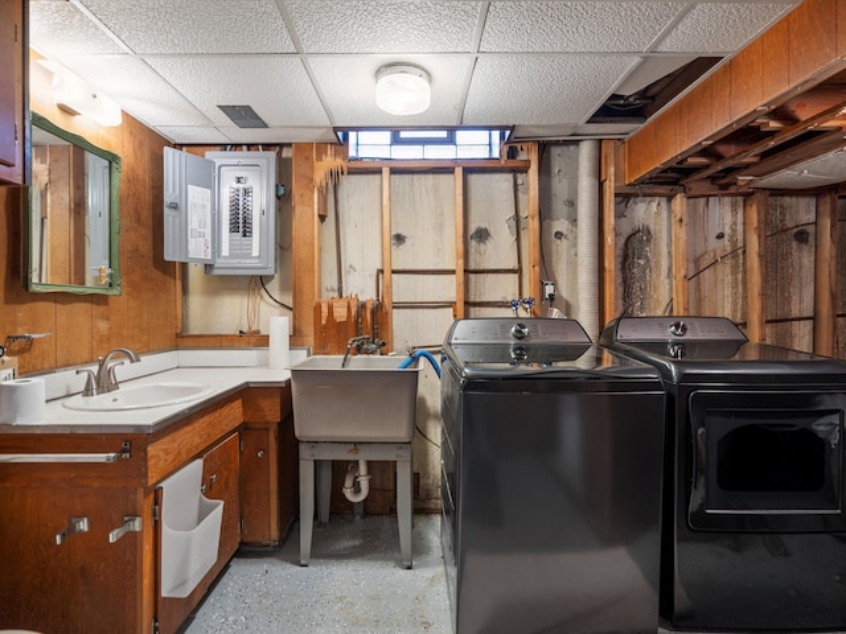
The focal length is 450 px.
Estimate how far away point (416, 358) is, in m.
2.406
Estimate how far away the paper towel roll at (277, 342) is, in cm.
262.7
